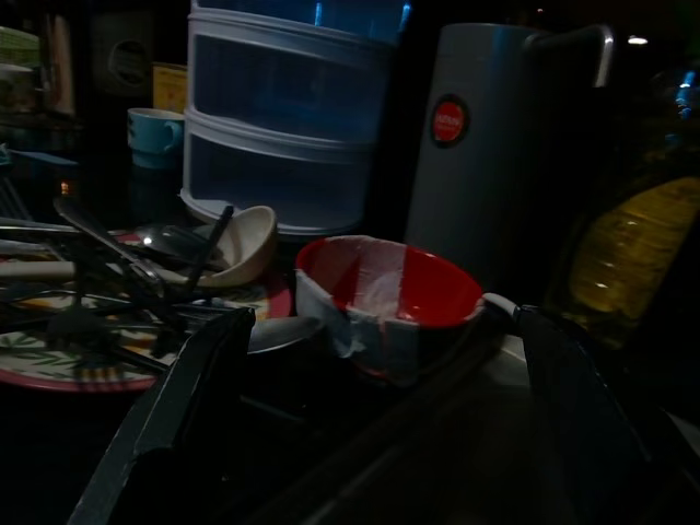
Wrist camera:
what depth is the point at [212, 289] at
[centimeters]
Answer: 32.6
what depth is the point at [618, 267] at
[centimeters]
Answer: 39.6
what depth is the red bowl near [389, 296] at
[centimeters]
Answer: 35.7
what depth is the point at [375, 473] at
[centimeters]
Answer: 27.2
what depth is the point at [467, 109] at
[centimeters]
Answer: 39.7
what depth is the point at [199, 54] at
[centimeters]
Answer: 46.8
